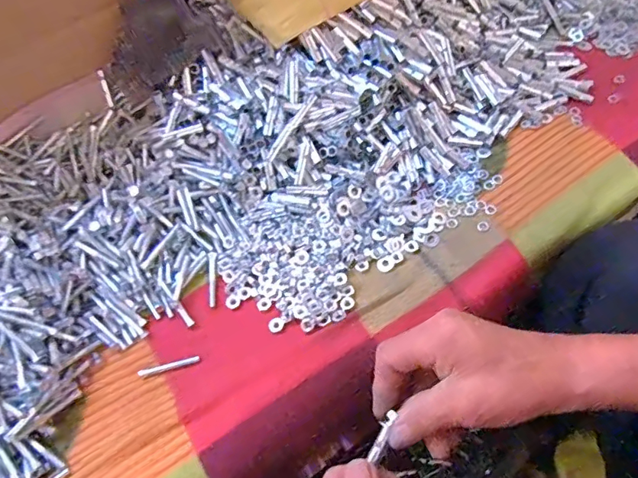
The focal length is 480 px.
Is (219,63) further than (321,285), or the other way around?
(219,63)

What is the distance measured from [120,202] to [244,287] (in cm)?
17.1

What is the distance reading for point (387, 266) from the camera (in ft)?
1.61

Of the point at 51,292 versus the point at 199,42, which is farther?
the point at 199,42

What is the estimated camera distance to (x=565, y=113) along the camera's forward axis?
1.802 feet

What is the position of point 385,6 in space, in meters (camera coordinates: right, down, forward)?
(0.075, -0.262, 0.536)

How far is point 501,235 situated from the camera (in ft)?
1.59

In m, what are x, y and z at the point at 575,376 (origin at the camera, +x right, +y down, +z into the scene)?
(0.161, 0.086, 0.289)

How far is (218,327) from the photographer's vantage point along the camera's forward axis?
19.22 inches

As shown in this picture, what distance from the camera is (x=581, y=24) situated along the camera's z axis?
60.6 cm

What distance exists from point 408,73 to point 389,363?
0.34 metres

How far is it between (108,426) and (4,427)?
0.08 meters

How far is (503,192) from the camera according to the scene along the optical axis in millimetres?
512

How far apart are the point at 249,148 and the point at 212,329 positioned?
19.1cm

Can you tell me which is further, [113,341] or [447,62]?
[447,62]

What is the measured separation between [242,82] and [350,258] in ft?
0.75

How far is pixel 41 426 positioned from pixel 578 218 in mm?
563

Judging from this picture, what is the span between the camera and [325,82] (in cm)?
52.4

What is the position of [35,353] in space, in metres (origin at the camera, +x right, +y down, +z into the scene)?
(-0.259, 0.105, 0.463)

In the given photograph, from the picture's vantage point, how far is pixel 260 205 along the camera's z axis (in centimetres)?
51.5

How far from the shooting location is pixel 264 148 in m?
0.52
